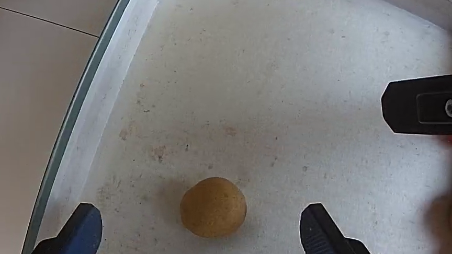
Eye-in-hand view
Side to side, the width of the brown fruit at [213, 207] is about 2.6 cm.
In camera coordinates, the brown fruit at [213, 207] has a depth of 11.8 cm.
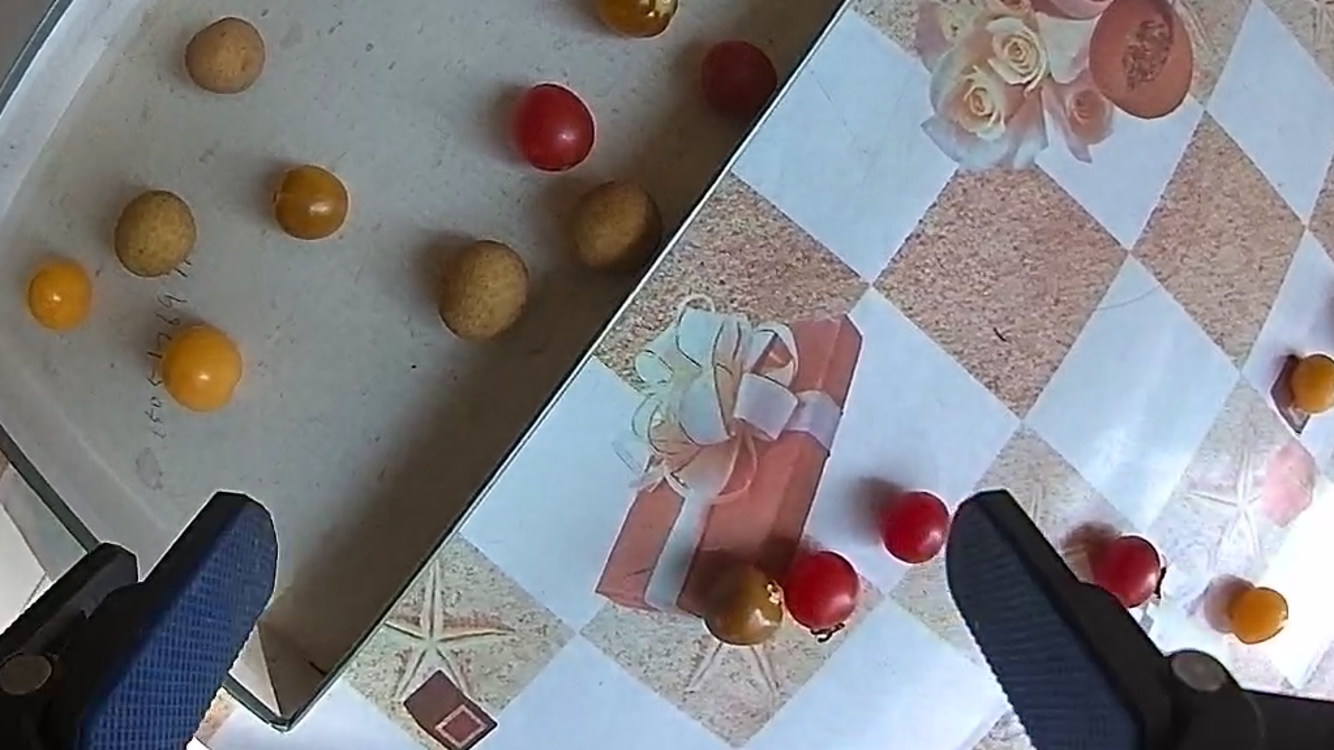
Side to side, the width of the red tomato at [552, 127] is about 2.2 cm.
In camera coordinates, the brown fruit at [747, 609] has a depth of 20.1 cm.
